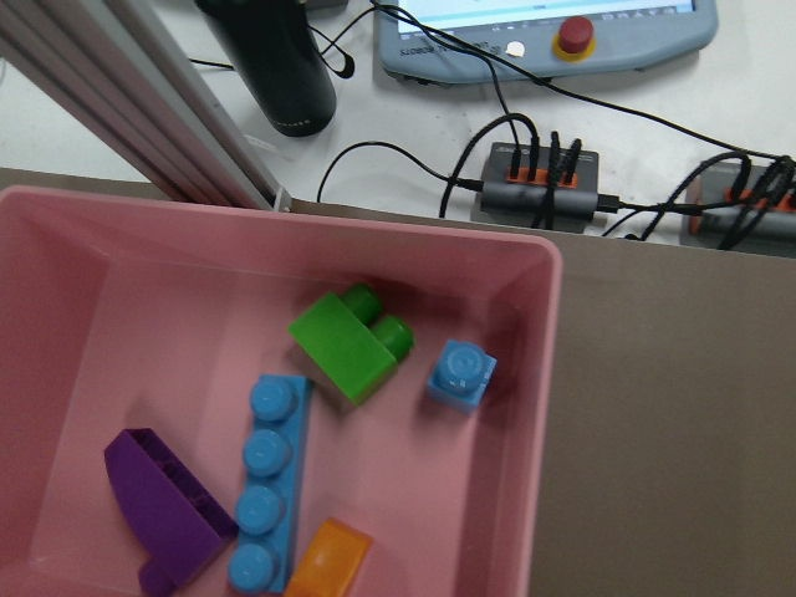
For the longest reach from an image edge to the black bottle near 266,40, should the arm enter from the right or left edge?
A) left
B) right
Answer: B
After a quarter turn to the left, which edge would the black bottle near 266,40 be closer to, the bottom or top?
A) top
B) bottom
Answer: B
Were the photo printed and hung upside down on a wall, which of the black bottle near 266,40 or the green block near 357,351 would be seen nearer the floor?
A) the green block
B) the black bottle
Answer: B
